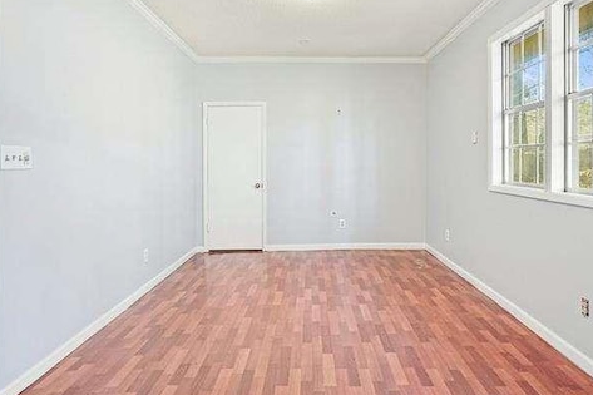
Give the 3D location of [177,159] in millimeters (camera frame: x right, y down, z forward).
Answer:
(-1378, -448, 5004)

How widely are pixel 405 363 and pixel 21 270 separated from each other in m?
2.19

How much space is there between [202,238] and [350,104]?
8.91ft

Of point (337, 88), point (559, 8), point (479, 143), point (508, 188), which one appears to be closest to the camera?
point (559, 8)

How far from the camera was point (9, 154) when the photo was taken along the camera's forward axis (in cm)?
225

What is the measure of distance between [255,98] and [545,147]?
3839 millimetres

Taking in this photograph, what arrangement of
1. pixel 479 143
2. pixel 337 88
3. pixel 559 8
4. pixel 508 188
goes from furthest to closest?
pixel 337 88 → pixel 479 143 → pixel 508 188 → pixel 559 8

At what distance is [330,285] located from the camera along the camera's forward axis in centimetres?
419

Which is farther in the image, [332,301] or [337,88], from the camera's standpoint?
[337,88]

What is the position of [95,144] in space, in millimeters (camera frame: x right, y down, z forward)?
(-1441, -387, 3135)

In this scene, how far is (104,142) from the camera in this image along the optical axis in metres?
3.26

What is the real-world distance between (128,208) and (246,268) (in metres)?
1.68

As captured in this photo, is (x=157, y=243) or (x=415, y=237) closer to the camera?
(x=157, y=243)

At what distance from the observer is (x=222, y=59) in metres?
5.63

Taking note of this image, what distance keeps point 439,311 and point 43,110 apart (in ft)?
10.1

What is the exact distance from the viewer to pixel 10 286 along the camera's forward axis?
2.28m

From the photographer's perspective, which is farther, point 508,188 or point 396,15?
point 396,15

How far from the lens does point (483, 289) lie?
375 cm

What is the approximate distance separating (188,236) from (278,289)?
1.87 metres

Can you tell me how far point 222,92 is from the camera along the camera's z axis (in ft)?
18.6

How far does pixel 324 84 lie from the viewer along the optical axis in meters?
5.65

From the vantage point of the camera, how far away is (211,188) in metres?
5.79

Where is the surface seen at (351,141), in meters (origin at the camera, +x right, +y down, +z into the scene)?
(0.77, -0.78, 5.70)
